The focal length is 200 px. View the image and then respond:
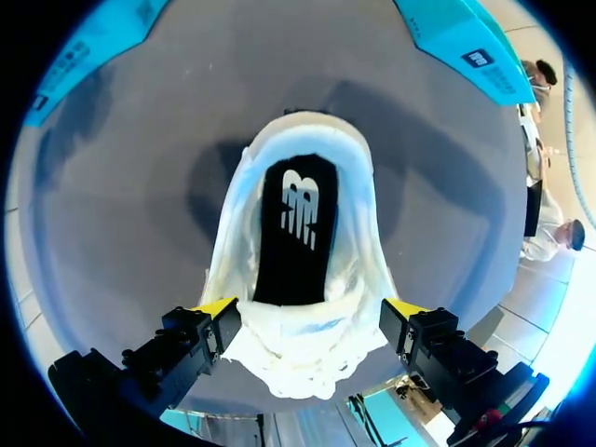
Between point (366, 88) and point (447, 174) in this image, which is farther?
point (447, 174)

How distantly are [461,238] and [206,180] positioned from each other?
37.9 centimetres

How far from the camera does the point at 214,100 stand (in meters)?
0.143

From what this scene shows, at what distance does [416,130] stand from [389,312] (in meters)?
0.226

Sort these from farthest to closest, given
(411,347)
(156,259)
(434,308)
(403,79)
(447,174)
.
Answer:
1. (434,308)
2. (447,174)
3. (403,79)
4. (156,259)
5. (411,347)

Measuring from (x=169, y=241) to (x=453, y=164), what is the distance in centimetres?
38.3

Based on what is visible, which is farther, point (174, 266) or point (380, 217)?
point (380, 217)

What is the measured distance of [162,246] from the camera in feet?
0.519

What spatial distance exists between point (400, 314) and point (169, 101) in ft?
0.855

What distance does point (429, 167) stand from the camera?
219mm

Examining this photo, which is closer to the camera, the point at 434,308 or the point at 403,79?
the point at 403,79

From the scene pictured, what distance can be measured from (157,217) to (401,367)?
48.5 cm

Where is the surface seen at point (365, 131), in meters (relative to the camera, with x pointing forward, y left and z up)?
(0.188, -0.059, 0.105)

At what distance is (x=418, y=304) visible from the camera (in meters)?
0.266

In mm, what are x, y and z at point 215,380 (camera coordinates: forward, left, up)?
(205, 145, -230)

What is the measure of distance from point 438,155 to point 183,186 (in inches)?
12.34

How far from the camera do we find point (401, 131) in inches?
7.84

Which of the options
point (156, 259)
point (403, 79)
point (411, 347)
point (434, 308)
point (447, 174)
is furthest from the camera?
point (434, 308)

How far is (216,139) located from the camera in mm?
154

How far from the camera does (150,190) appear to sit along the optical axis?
5.67 inches

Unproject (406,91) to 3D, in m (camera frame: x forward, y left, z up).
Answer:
(0.190, -0.127, 0.182)

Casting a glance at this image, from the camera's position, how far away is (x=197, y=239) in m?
0.168

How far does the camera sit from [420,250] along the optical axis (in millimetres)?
241
